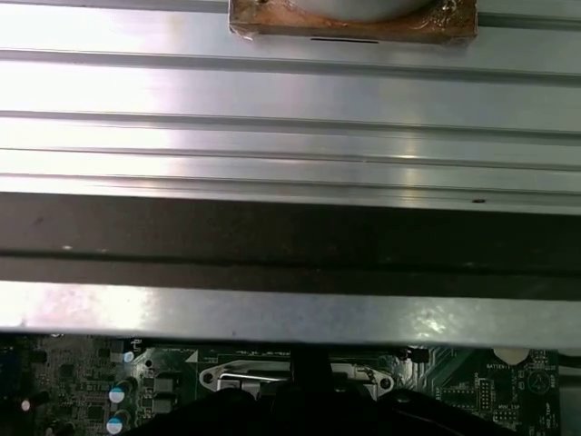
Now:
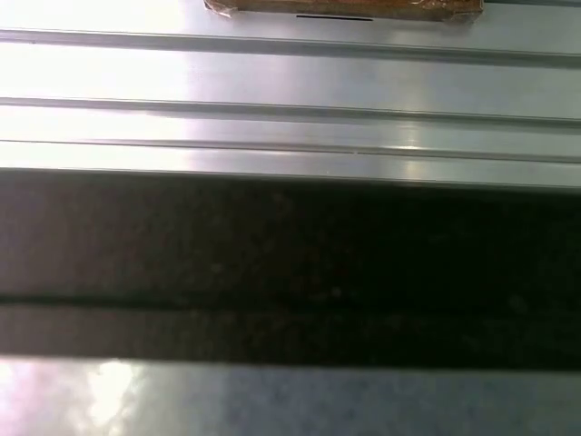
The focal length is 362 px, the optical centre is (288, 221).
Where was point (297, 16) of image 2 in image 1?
[311, 39]
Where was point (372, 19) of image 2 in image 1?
[378, 42]
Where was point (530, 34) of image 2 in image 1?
[521, 55]
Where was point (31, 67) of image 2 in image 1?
[72, 85]
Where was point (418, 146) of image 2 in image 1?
[418, 155]
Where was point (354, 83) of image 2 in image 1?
[361, 98]
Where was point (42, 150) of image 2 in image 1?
[80, 158]
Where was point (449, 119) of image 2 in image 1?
[448, 131]
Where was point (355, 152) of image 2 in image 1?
[362, 161]
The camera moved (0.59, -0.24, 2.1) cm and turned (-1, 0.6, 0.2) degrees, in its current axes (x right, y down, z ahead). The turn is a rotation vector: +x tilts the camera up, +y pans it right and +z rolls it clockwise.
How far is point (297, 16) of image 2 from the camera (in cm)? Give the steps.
Same point in image 1: (311, 39)
Lens distortion: small
Corrected for the turn = (311, 39) rotated by (1, -0.6, -0.2) degrees = (307, 31)
Shift in y = 31 - 16 = 15 px
Pixels from centre = 31 - 221 = -190 px
Depth = (focal length * move down - pixels from centre * move ahead) / shift = (362 * (-0.24) - (-190) * 2.1) / 15 = (-86.88 - (-399)) / 15 = 312.12 / 15 = 20.8 cm
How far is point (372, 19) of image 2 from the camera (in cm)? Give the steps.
Same point in image 1: (378, 42)
Lens distortion: small
Corrected for the turn = (378, 42) rotated by (1, -0.6, -0.2) degrees = (374, 34)
Shift in y = 34 - 19 = 15 px
Pixels from centre = 34 - 221 = -187 px
Depth = (focal length * move down - pixels from centre * move ahead) / shift = (362 * (-0.24) - (-187) * 2.1) / 15 = (-86.88 - (-392.7)) / 15 = 305.82 / 15 = 20.4 cm
